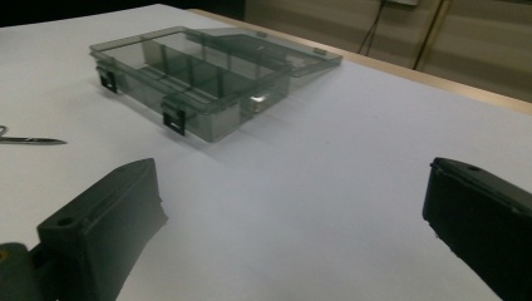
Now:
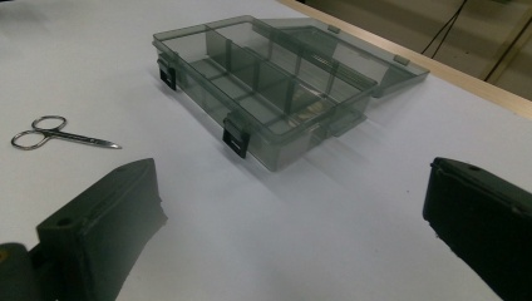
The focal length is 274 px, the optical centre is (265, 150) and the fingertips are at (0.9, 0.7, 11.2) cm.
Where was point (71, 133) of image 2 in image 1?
[13, 137]
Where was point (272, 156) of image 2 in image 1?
[207, 126]
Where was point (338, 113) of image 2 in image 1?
[260, 87]
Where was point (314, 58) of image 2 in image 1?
[241, 54]
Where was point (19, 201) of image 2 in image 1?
out of view
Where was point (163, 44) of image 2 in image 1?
[101, 53]
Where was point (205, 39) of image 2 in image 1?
[141, 49]
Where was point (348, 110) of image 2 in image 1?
[269, 85]
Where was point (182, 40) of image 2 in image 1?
[120, 50]
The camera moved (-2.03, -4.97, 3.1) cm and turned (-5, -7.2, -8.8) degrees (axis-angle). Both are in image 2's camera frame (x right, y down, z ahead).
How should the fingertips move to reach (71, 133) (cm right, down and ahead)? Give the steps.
In image 1: (13, 137)
Lens distortion: small
Without the rotation = (13, 137) rotated by (5, 7.2, 8.8) degrees = (74, 83)
Shift in y = 83 − 133 = -50 px
Pixels from centre = 83 − 150 = -67 px
Depth = (focal length × move down − pixels from centre × move ahead) / shift = (274 × (-4.97) − (-67) × 3.1) / (-50) = (-1361.78 − (-207.7)) / (-50) = -1154.08 / (-50) = 23.1 cm
Right of the camera ≈ -16.6 cm
Down from the camera ≈ -1.4 cm
Offset = (right, down, depth) − fingertips = (-16.6, -1.4, 23.1) − (0.9, 0.7, 11.2) = (-17.5, -2.1, 11.9) cm
If I closed now, would that point be between the fingertips? no
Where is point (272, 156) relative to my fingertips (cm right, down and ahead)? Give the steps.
In image 1: (207, 126)
Lens distortion: small
Without the rotation = (207, 126) rotated by (5, 7.2, 8.8) degrees = (248, 96)
Shift in y = 96 − 156 = -60 px
Pixels from centre = 96 − 150 = -54 px
Depth = (focal length × move down − pixels from centre × move ahead) / shift = (274 × (-4.97) − (-54) × 3.1) / (-60) = (-1361.78 − (-167.4)) / (-60) = -1194.38 / (-60) = 19.9 cm
Right of the camera = (x − centre x) × depth / focal length = (272 − 265) × 19.9 / 274 = 0.5 cm
Down from the camera = (y − centre y) × depth / focal length = (156 − 150) × 19.9 / 274 = 0.4 cm
Offset = (right, down, depth) − fingertips = (0.5, 0.4, 19.9) − (0.9, 0.7, 11.2) = (-0.4, -0.3, 8.7) cm
If I closed now, would that point be between the fingertips? no
